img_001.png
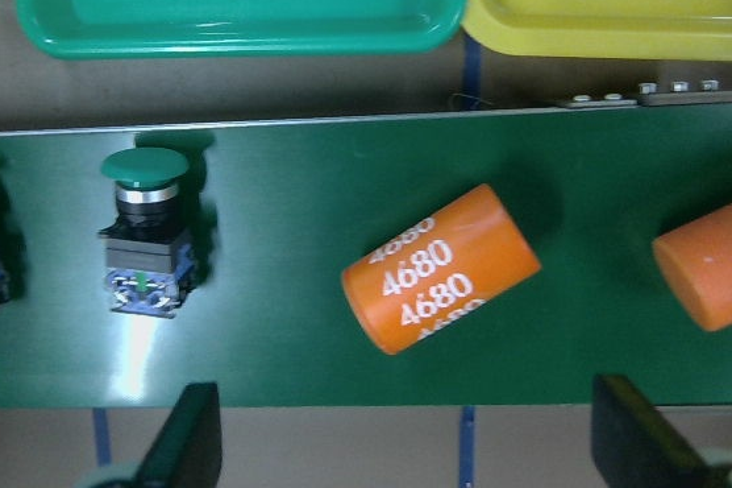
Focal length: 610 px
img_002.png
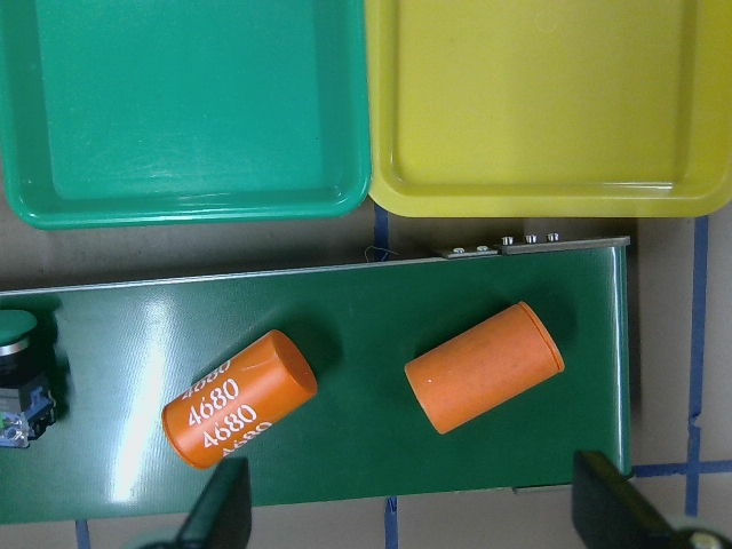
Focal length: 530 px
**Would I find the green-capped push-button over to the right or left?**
left

